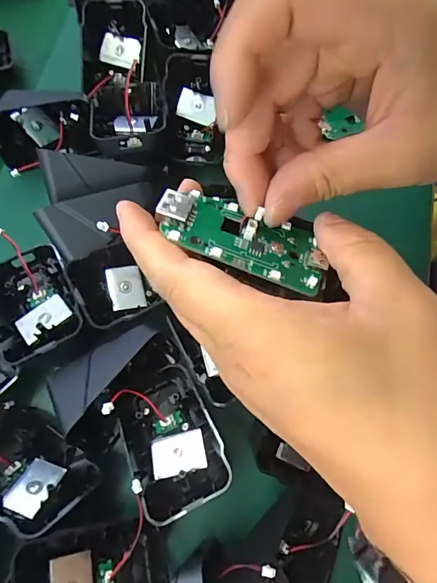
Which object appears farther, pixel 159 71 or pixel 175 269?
pixel 159 71

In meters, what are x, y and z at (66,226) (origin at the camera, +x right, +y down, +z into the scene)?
(-0.085, -0.037, 0.230)

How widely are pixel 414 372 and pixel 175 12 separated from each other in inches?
11.66

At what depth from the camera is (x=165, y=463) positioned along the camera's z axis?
21.8 cm

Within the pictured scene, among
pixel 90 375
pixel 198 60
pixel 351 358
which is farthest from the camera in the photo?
pixel 198 60

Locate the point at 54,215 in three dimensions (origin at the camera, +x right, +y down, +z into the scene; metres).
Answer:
(-0.091, -0.042, 0.229)

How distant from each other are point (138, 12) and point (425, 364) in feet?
0.936

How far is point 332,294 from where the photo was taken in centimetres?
14.2

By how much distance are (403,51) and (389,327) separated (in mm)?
80

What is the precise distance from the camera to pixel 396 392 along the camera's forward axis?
4.32 inches

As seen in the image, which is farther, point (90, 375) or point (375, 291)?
point (90, 375)

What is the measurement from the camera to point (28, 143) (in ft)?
0.877

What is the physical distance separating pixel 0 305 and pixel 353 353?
0.684ft

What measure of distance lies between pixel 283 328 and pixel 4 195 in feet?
0.802

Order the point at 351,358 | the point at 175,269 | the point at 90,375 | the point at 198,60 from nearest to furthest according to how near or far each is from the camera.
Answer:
the point at 351,358, the point at 175,269, the point at 90,375, the point at 198,60

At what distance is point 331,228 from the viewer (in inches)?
5.82

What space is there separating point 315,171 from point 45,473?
199mm

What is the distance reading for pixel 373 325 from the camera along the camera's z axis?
118 mm

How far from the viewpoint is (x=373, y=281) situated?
13.0 cm

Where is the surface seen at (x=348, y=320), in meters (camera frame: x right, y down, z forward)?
(0.038, 0.008, 0.121)

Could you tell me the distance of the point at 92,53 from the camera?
287 millimetres

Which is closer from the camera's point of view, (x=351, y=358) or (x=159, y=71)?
(x=351, y=358)

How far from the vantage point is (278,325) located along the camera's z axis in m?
0.118
